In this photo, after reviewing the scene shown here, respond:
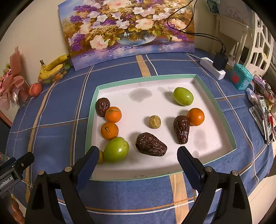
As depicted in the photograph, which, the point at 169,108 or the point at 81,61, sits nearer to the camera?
the point at 169,108

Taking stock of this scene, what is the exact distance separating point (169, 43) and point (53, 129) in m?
0.549

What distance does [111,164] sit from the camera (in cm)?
18.2

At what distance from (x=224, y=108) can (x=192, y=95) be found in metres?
0.122

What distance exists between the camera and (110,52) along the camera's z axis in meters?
0.381

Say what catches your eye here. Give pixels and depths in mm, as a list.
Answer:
- flower painting (127, 29): 315 mm
- power strip (213, 68): 289 mm

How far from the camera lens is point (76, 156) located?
0.196 metres

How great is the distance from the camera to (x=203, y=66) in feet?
1.090

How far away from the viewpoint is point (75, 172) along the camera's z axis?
2.49 inches

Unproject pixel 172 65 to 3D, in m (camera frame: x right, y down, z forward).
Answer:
(0.127, -0.189, 0.332)

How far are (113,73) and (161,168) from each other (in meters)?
0.315

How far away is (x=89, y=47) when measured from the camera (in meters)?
0.344

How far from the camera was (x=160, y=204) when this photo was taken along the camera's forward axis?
134 millimetres

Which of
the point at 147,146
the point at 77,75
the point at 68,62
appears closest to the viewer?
the point at 147,146

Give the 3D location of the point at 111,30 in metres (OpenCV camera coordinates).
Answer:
(-0.107, -0.356, 0.308)

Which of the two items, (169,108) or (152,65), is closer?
(169,108)

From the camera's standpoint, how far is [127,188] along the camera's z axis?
0.157 m

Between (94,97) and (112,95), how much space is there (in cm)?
5.0
